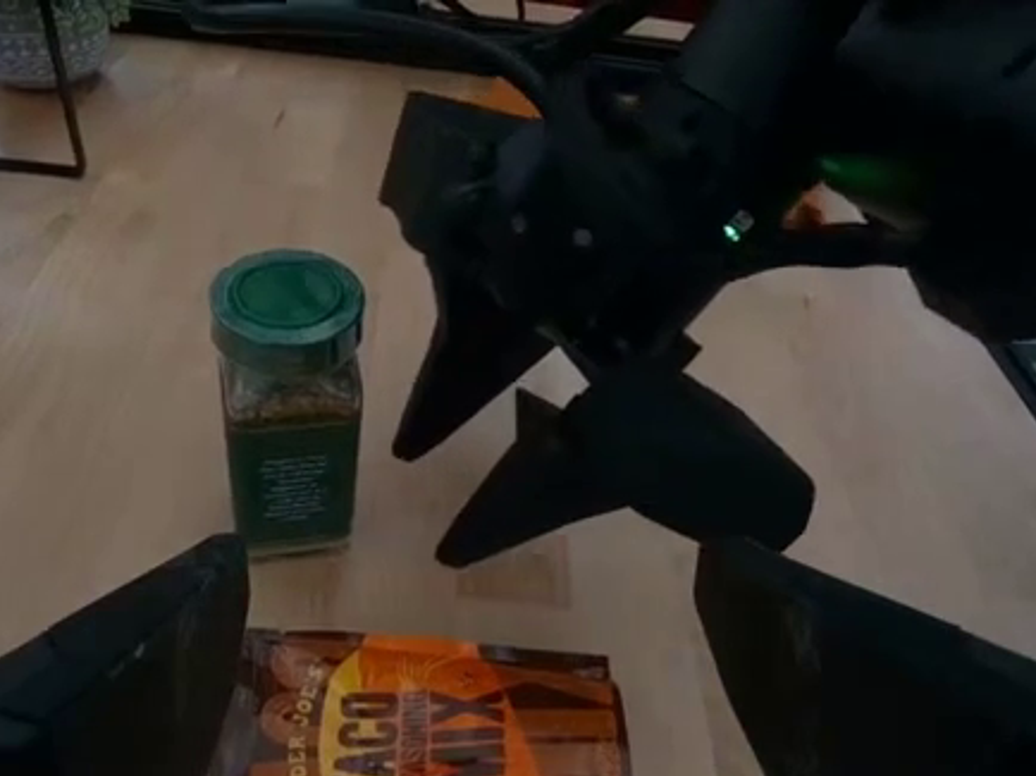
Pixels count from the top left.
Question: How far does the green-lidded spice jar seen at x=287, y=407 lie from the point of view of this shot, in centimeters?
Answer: about 22.6 centimeters

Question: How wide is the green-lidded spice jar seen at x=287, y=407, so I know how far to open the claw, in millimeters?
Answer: about 41 millimeters

